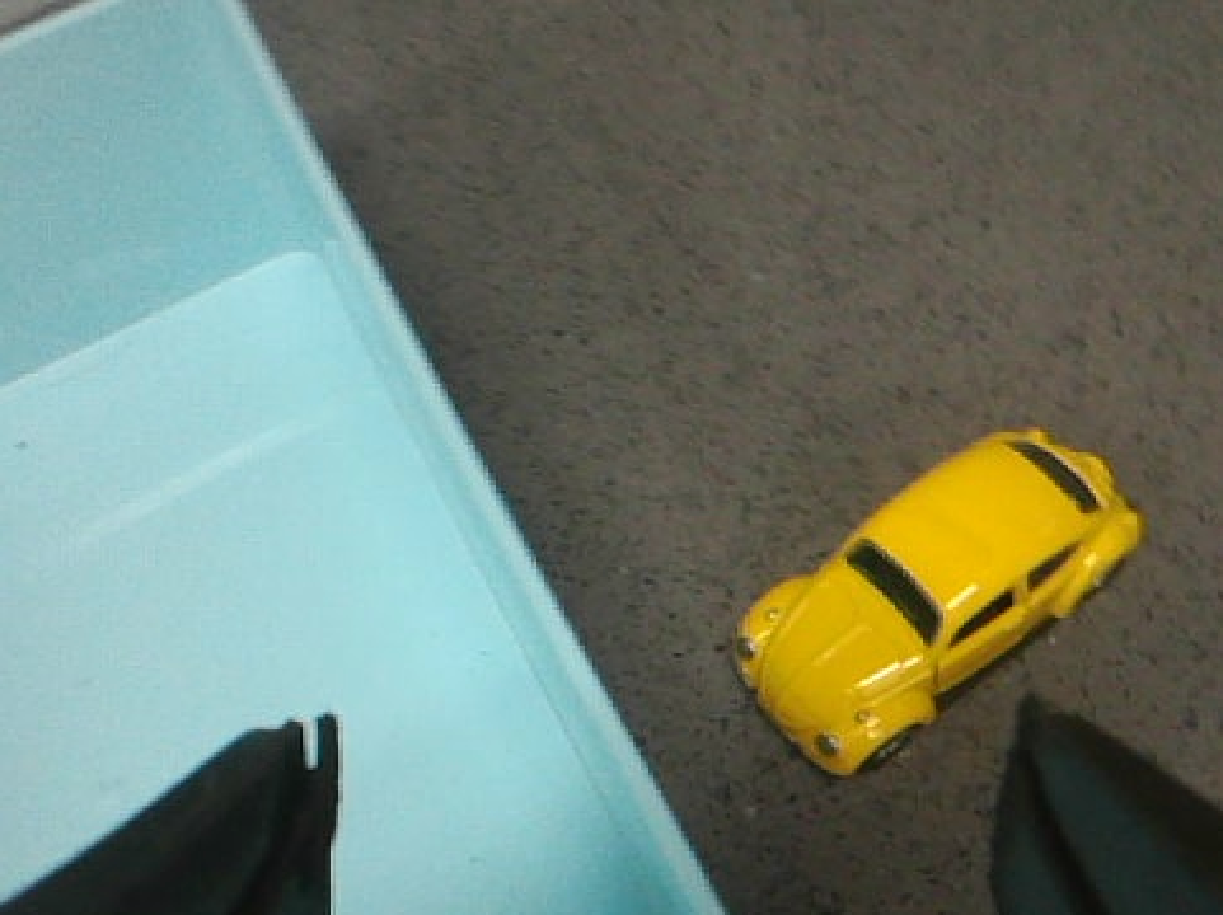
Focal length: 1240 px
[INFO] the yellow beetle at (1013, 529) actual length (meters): 0.106
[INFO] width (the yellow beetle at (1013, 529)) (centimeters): 4.5
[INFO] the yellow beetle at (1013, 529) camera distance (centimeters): 29.2
